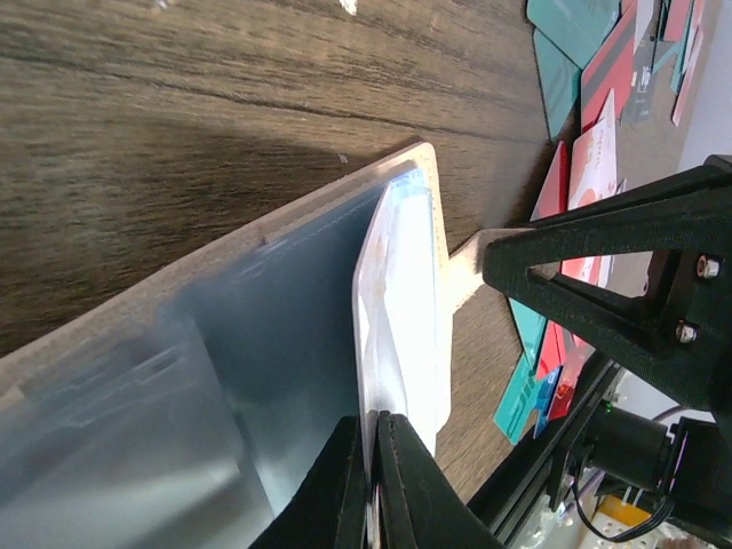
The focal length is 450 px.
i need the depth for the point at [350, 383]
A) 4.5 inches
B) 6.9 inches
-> A)
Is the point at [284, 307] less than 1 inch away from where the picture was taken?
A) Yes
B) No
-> B)
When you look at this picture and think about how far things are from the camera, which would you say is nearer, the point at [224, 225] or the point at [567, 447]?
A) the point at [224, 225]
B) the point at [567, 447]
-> A)
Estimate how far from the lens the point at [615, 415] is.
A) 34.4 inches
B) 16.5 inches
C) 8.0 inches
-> B)
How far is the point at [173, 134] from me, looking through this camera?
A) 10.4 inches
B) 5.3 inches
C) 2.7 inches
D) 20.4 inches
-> C)
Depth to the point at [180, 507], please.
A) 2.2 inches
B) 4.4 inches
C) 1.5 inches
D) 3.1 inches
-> D)
